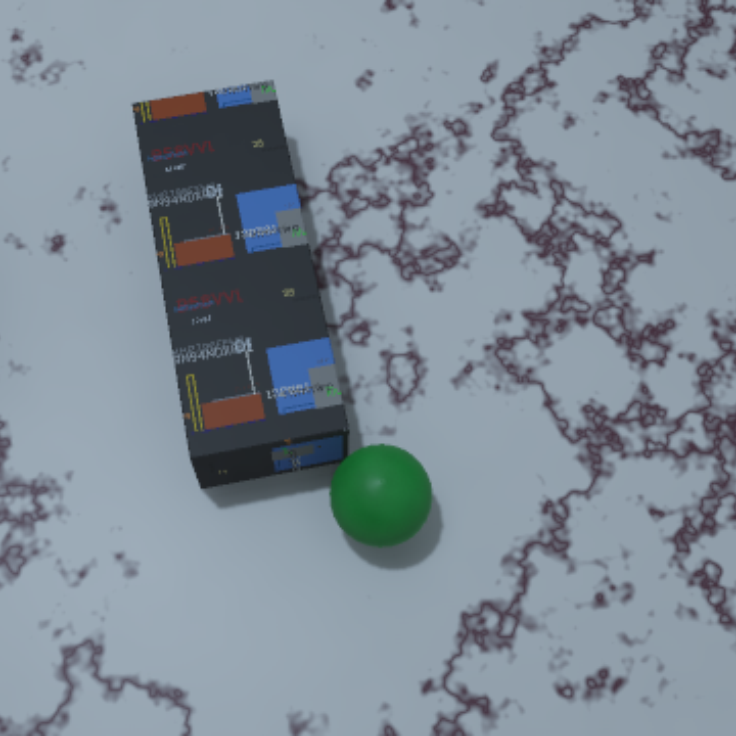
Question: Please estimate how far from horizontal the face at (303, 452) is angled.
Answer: 90 deg

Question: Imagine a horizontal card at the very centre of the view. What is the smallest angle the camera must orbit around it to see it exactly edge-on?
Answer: 68 deg

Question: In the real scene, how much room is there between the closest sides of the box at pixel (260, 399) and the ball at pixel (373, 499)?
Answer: 0.2 inches

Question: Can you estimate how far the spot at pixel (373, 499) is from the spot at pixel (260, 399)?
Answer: 3.2 inches

